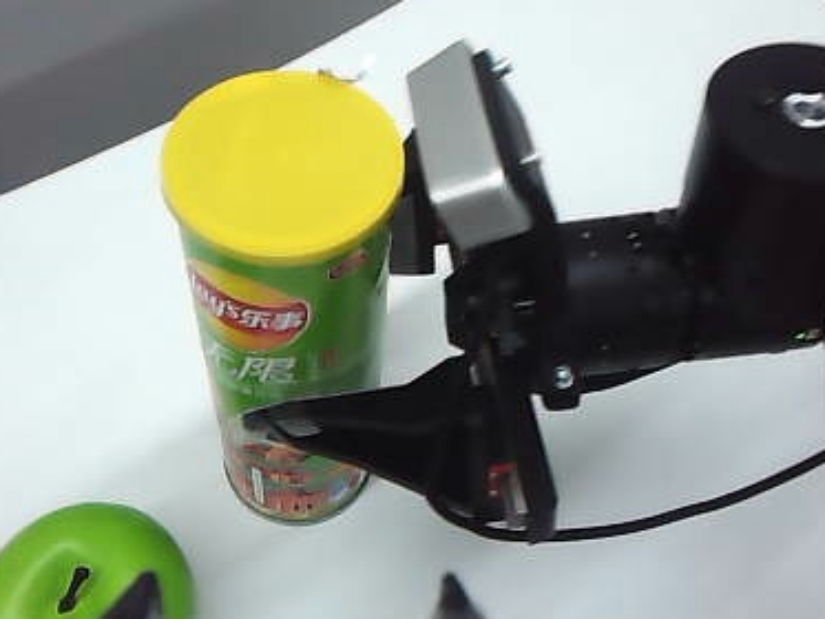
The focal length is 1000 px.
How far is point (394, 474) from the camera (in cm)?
31.7
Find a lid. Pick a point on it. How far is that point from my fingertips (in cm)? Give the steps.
Where the fingertips would meet: pixel (296, 612), depth ≈ 9.5 cm
Lid: pixel (279, 162), depth ≈ 29.6 cm
Ahead = object depth - fingertip depth = 29.6 - 9.5 = 20.1 cm
Right of the fingertips ≈ -2.5 cm
Down from the fingertips ≈ -5.2 cm
Straight-line distance = √(ahead² + right² + down²) = √(20.1² + (-2.5)² + (-5.2)²) = 20.9 cm
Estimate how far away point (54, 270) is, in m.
0.511
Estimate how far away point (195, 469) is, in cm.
44.9
